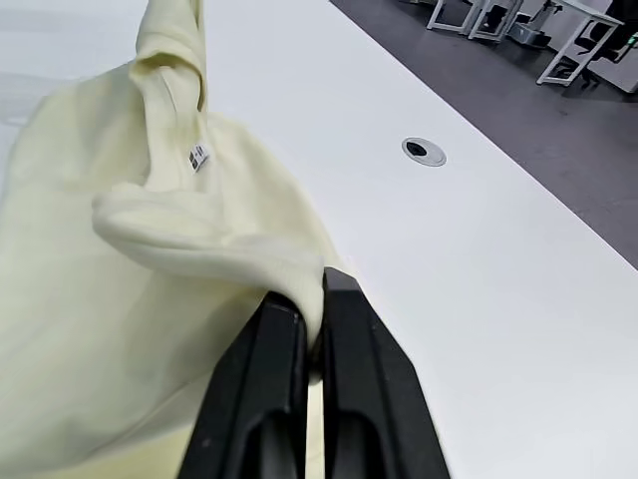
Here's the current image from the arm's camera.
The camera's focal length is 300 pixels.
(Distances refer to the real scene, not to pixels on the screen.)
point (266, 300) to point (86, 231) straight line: 17.0 centimetres
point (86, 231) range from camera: 18.2 centimetres
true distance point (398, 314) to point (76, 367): 19.1 centimetres
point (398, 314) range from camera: 22.6 centimetres
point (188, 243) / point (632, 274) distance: 44.7 centimetres
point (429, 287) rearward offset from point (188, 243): 16.8 centimetres
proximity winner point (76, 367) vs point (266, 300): point (266, 300)
